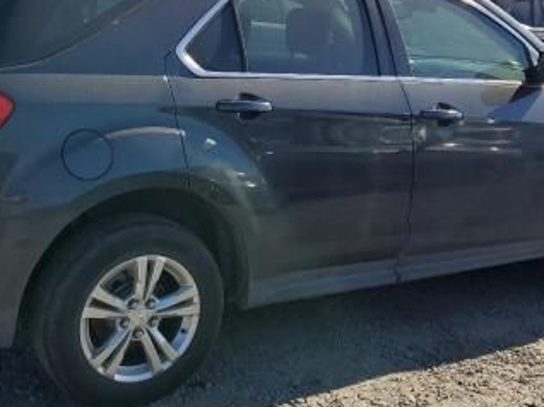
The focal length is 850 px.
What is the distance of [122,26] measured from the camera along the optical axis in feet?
10.9

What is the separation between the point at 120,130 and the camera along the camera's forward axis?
3.22 metres

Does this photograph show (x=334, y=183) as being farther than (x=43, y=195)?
Yes

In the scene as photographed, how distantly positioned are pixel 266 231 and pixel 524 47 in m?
1.94

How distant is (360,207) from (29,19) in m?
1.68

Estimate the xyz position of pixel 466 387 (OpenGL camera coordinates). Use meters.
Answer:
(0.87, -0.83, -3.88)

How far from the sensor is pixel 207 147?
3408 mm

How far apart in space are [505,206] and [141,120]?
2113mm

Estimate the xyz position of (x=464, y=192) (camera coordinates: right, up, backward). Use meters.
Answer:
(0.95, 0.06, -4.26)

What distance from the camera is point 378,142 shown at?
154 inches

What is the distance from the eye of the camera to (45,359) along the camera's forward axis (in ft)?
10.8

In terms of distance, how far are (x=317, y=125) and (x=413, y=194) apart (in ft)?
2.15

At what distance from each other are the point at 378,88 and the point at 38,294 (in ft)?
5.93

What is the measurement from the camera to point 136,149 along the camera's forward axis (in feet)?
10.6

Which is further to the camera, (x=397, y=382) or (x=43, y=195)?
(x=397, y=382)

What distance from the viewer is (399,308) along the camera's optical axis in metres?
4.78

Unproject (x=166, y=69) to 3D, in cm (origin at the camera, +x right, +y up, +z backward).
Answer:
(-42, 54, -338)

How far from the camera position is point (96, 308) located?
3.31 metres

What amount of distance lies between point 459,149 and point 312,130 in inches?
34.7

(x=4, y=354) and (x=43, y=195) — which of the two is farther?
(x=4, y=354)

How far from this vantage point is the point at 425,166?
407cm
